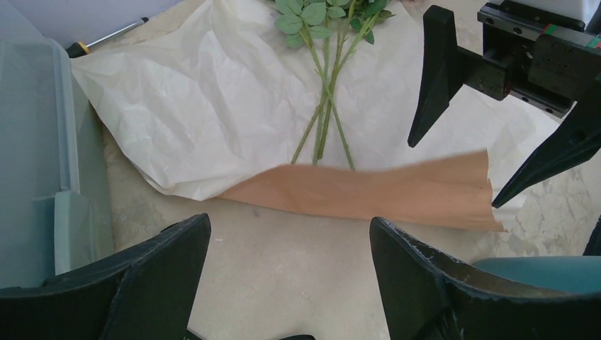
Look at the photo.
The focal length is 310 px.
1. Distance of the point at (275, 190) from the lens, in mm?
383 millimetres
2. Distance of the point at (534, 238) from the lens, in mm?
434 millimetres
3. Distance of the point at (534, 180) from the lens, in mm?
224 millimetres
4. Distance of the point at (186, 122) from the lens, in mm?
407 millimetres
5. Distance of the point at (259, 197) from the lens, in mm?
384 millimetres
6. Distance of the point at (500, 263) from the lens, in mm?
360 millimetres
